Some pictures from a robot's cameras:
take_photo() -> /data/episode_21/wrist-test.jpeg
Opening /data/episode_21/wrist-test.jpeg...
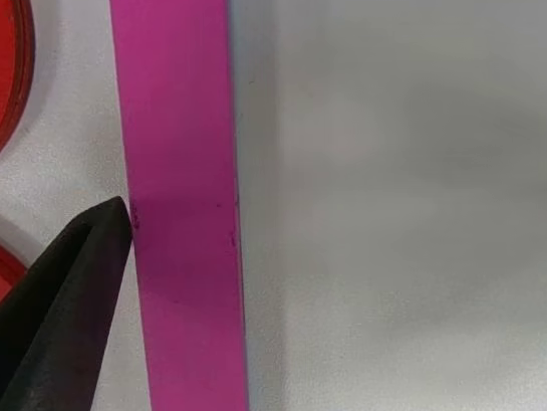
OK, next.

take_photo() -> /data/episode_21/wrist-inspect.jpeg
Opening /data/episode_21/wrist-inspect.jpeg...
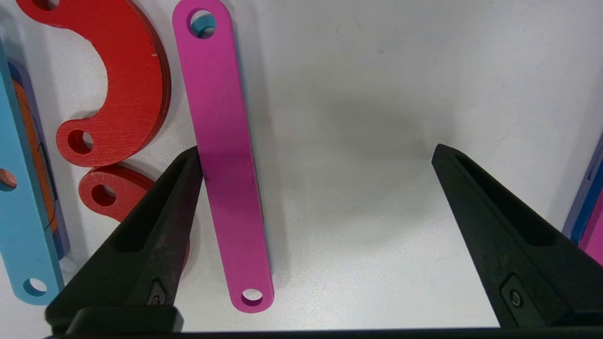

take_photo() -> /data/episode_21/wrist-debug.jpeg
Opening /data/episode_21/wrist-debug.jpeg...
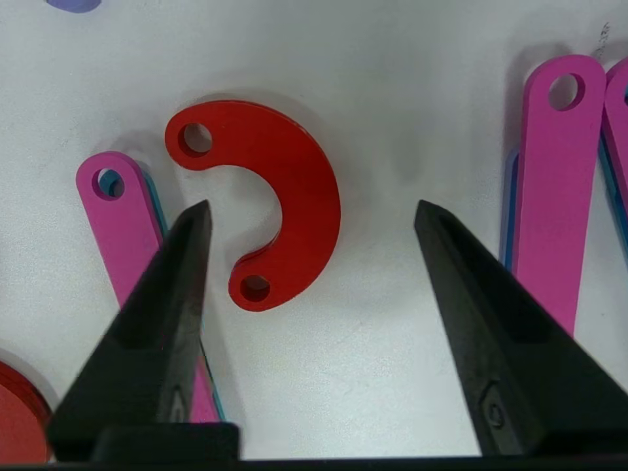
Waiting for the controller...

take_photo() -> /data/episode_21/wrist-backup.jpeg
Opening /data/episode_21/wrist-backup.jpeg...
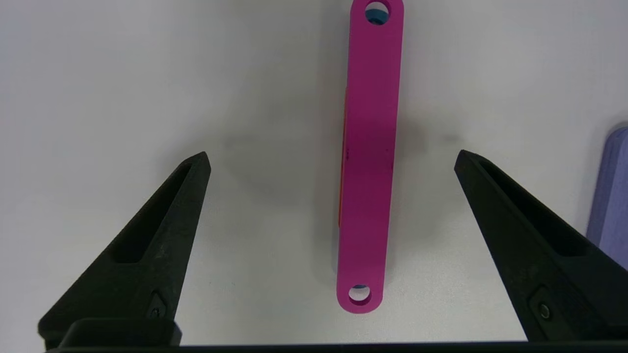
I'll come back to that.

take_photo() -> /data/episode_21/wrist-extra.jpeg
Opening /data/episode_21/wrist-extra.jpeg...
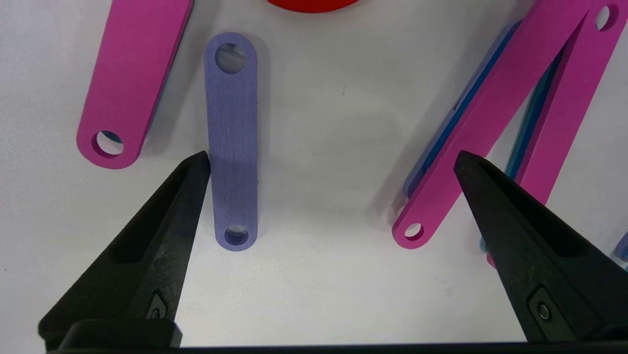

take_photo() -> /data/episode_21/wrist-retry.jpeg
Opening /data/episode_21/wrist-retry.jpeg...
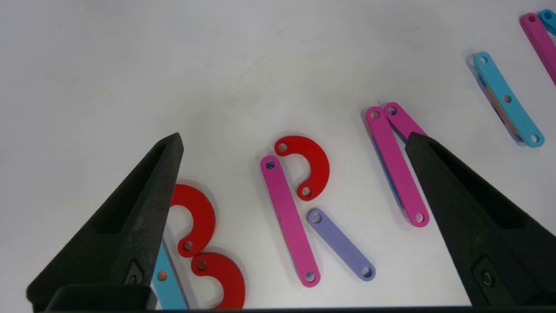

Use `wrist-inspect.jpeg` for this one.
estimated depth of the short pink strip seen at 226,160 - 11.7 centimetres
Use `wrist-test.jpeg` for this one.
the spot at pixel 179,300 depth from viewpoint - 13.0 centimetres
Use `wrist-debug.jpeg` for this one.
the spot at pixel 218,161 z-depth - 12.4 centimetres
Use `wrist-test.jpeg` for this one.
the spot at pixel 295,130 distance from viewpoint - 13.0 centimetres
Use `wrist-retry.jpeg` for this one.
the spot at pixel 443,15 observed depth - 34.1 centimetres
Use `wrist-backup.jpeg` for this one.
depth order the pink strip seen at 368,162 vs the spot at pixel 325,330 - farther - The spot at pixel 325,330
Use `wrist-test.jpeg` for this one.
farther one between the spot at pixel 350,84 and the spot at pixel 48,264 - The spot at pixel 350,84
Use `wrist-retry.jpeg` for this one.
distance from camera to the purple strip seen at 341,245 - 28.4 centimetres
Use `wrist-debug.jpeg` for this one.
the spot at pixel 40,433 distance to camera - 15.5 centimetres
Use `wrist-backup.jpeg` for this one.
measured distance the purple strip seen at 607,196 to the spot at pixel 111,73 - 22.0 centimetres
